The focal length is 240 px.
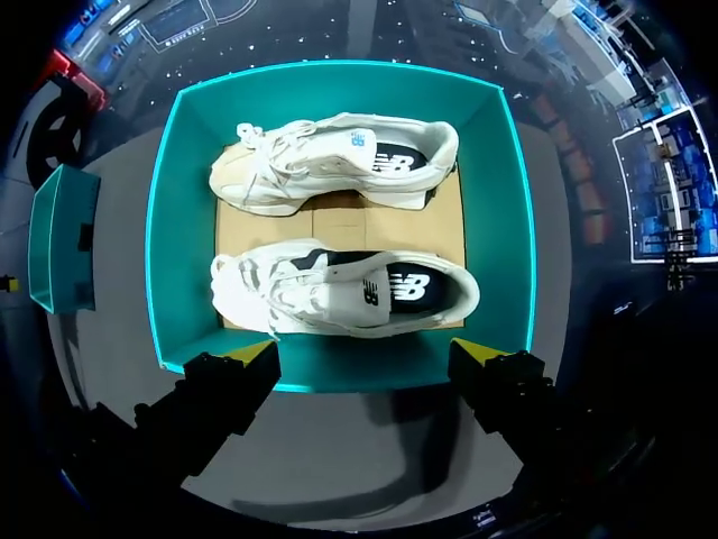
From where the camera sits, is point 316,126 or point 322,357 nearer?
point 316,126

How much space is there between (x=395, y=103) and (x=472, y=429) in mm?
533

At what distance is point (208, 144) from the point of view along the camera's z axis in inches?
9.60

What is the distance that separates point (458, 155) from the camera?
31.0cm

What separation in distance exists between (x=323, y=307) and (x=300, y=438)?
277mm

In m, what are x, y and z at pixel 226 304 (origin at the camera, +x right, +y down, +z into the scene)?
(-0.151, 0.051, 0.232)

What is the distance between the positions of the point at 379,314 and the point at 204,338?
0.711 ft

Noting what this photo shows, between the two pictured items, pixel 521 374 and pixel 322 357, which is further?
pixel 322 357

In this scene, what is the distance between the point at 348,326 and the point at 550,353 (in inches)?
17.04

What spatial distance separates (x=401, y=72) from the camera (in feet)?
0.604

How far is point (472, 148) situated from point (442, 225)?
116mm

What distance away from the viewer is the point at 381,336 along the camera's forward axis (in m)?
0.201

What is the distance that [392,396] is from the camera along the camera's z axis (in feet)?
1.015

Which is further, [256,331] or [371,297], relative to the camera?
[256,331]

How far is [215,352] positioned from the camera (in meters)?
0.204

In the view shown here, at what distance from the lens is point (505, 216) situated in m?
0.219

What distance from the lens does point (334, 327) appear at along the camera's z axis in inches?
7.89

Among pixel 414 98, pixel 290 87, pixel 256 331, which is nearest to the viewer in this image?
pixel 290 87

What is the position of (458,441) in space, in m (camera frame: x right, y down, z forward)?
(0.180, 0.338, 0.318)

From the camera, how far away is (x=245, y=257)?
0.243 m

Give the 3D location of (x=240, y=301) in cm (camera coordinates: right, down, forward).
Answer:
(-12.9, 4.5, 22.8)

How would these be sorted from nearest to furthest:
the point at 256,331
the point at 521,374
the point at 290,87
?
the point at 521,374
the point at 290,87
the point at 256,331

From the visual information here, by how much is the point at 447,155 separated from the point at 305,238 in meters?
0.190
